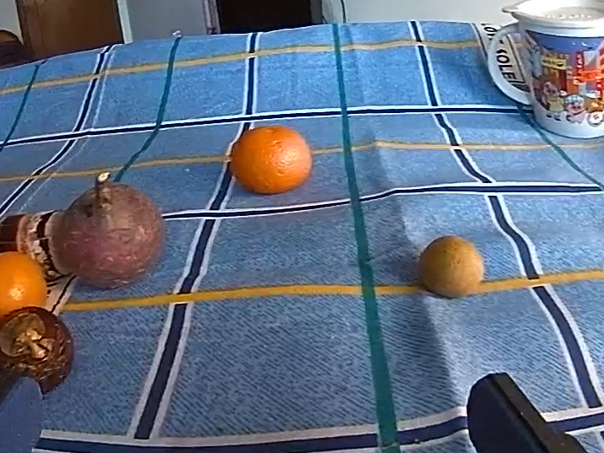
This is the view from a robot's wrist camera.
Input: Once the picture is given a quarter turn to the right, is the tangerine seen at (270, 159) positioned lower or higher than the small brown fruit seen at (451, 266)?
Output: Higher.
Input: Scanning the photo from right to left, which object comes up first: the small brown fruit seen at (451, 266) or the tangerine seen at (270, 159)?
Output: The small brown fruit.
